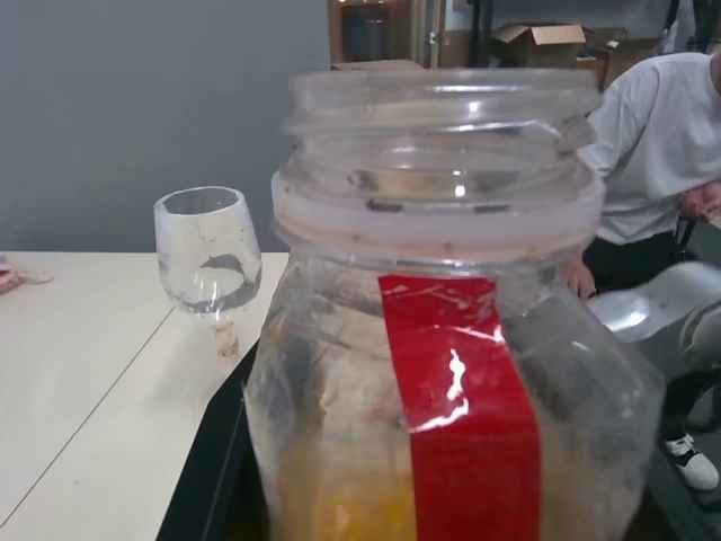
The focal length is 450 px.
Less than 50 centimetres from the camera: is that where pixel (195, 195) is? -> yes
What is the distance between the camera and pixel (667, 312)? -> 28.3 centimetres
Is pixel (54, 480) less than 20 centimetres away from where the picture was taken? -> no
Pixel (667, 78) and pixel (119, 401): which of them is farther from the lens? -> pixel (667, 78)
